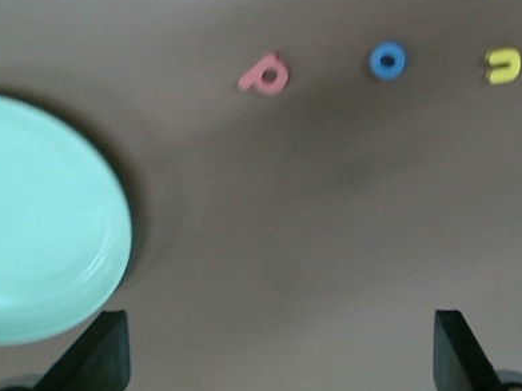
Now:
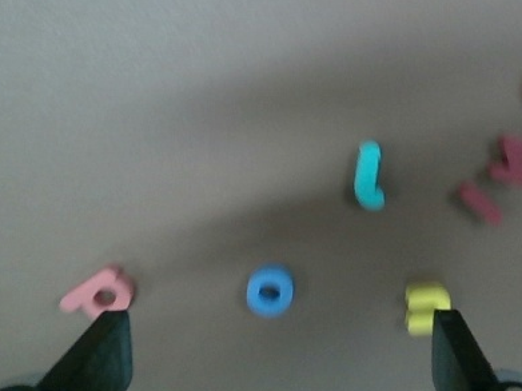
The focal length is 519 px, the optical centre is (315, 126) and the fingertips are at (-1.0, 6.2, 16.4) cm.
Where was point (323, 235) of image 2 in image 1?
[424, 13]
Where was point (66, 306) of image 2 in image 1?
[242, 85]
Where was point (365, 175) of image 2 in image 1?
out of view
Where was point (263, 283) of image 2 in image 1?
[383, 54]
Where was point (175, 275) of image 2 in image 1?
[318, 55]
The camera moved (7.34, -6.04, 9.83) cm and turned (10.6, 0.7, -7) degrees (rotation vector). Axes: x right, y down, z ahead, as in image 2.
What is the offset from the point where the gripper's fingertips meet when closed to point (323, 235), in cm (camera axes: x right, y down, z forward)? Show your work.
In image 1: (424, 13)
Lens distortion: small
Without the rotation = (424, 13) rotated by (-10.6, -0.7, 7) degrees = (422, 124)
Disparity in y = 124 - 235 = -111 px
Pixels from centre = 124 - 126 = -2 px
Depth = (focal length * move down - pixels from centre * move ahead) / disparity = (519 * (-6.04) - (-2) * 9.83) / (-111) = (-3134.76 - (-19.66)) / (-111) = -3115.1 / (-111) = 28.1 cm
Right of the camera = (x - centre x) * depth / focal length = (323 - 315) * 28.1 / 519 = 0.4 cm
Down from the camera = (y - centre y) * depth / focal length = (235 - 126) * 28.1 / 519 = 5.9 cm
Offset = (right, down, depth) - fingertips = (0.4, 5.9, 28.1) - (-1.0, 6.2, 16.4) = (1.4, -0.3, 11.7) cm
Is that point where the fingertips would close? no
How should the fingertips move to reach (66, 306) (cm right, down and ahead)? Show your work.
In image 1: (242, 85)
Lens distortion: small
Without the rotation = (242, 85) rotated by (-10.6, -0.7, 7) degrees = (235, 172)
Disparity in x = 235 - 66 = 169 px
Pixels from centre = 235 - 315 = -80 px
Depth = (focal length * move right - pixels from centre * move ahead) / disparity = (519 * 7.34 - (-80) * 9.83) / 169 = (3809.46 - (-786.4)) / 169 = 4595.86 / 169 = 27.2 cm
Right of the camera ~ -13.2 cm
Down from the camera ~ 9.6 cm
Offset = (right, down, depth) - fingertips = (-13.2, 9.6, 27.2) - (-1.0, 6.2, 16.4) = (-12.2, 3.4, 10.8) cm
Is that point where the fingertips would close? no
